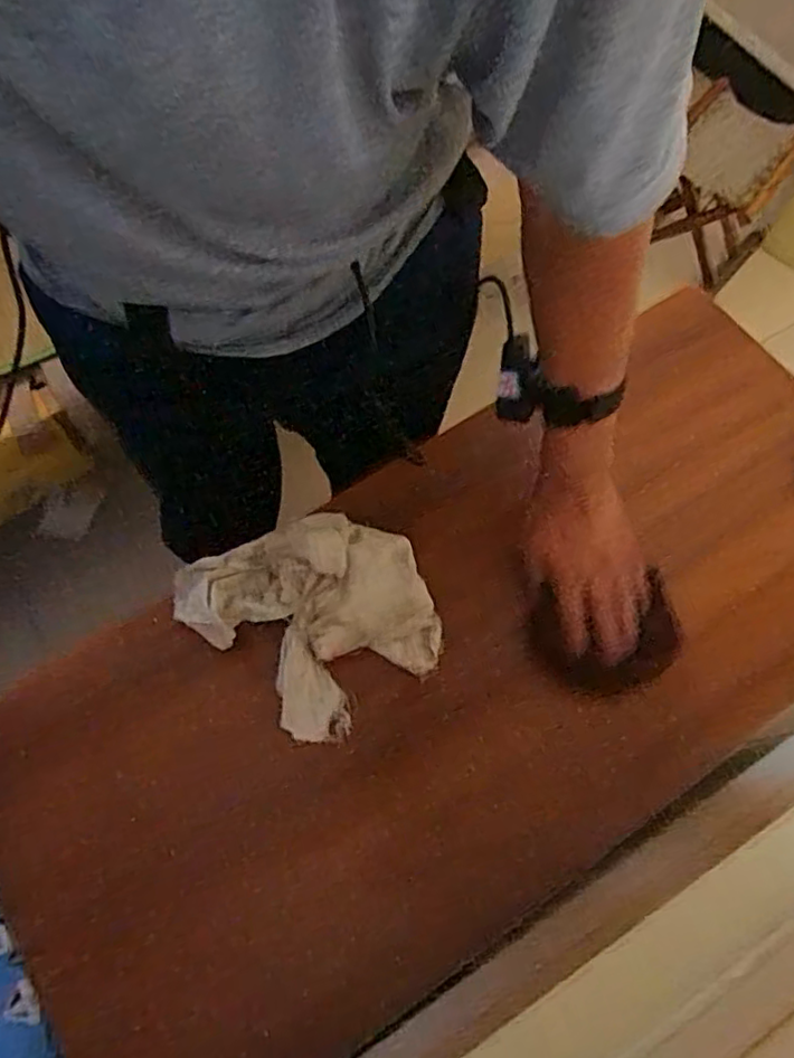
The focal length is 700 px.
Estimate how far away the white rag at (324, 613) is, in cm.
62.7
